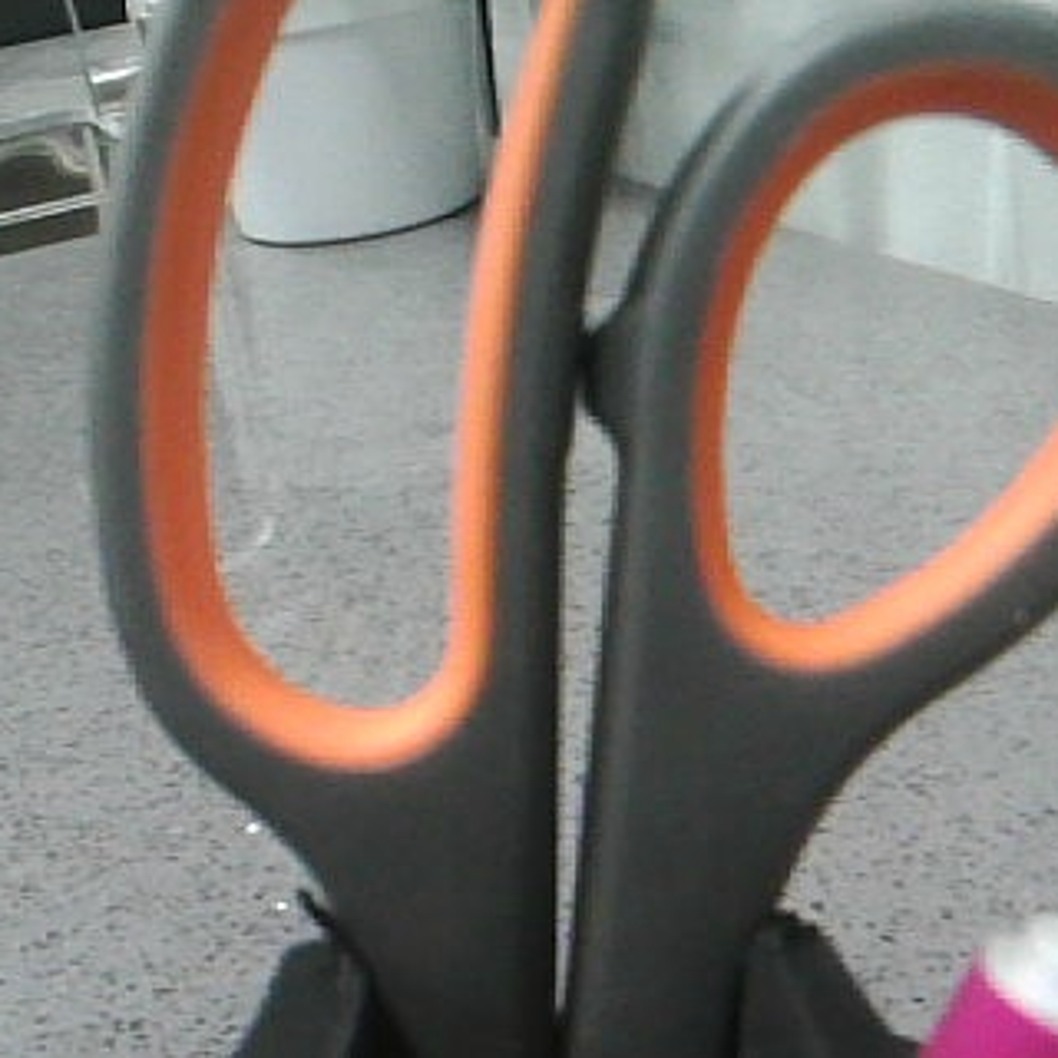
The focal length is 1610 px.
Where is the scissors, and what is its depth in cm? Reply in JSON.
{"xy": [735, 719], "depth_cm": 11.1}
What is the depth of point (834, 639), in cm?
11.2
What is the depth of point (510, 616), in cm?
11.0
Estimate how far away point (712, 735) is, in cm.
11.1
